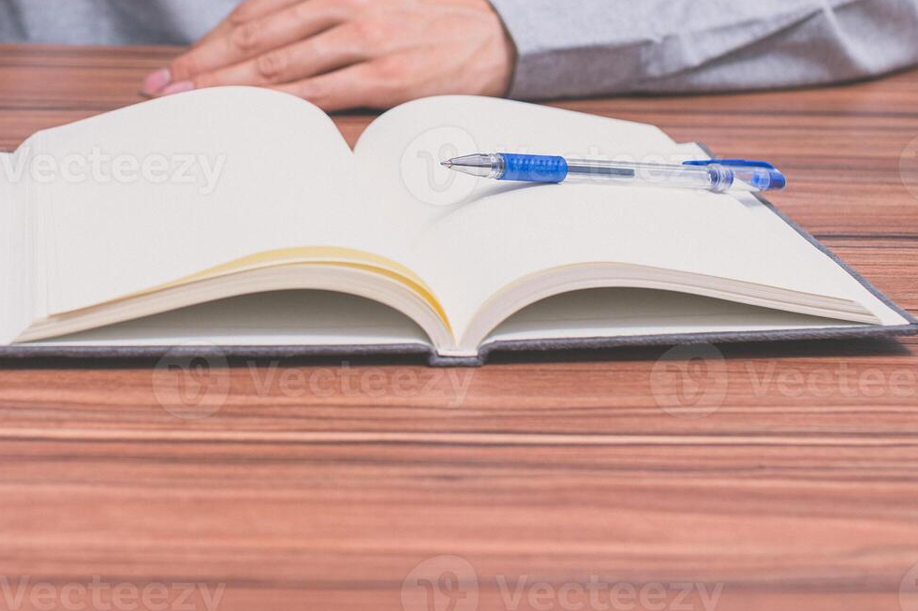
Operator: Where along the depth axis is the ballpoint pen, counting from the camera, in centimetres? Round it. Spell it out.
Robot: Sixty-four centimetres
